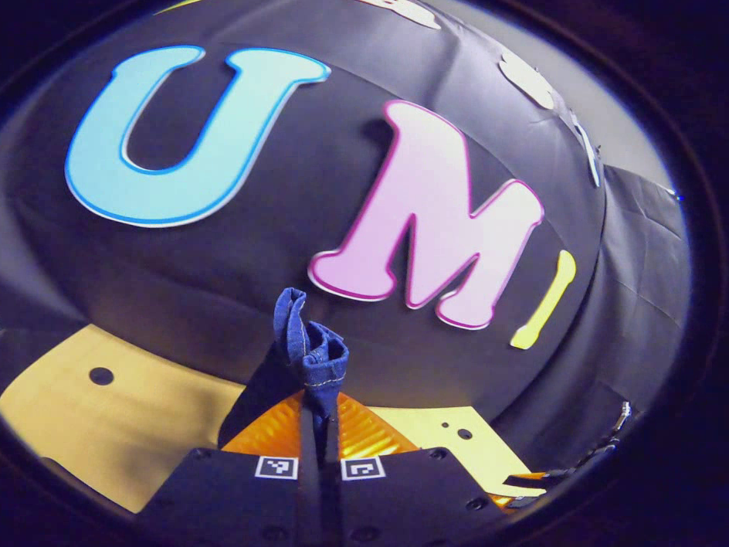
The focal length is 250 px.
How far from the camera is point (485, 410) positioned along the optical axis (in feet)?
2.173

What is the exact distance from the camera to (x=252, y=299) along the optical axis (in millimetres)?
309

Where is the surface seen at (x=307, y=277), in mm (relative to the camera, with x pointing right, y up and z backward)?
(-73, -6, -313)

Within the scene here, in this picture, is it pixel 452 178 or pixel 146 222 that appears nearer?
pixel 146 222

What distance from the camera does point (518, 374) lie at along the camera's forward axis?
1.927 ft

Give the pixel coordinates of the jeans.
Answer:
(311,344)

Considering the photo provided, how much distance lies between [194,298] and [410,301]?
31.5cm

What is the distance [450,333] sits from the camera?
0.419 m

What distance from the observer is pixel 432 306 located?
377mm

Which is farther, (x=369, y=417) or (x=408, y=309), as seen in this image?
(x=408, y=309)

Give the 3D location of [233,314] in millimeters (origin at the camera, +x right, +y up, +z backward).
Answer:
(-186, -68, -314)

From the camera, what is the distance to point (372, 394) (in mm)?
482

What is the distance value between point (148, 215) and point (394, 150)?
0.323m

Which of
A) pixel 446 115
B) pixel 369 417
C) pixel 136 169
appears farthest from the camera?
pixel 446 115

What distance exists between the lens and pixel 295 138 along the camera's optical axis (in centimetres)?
23.9

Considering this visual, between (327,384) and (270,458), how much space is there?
5.1 centimetres

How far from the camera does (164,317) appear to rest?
0.292m

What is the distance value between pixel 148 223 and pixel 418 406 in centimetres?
73.2
